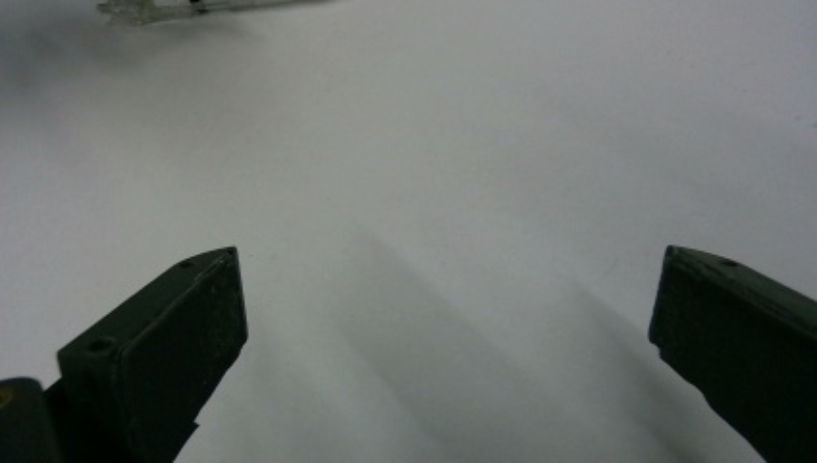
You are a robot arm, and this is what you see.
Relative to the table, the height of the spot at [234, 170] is 0.0 cm.
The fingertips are 1.8 cm off the table.
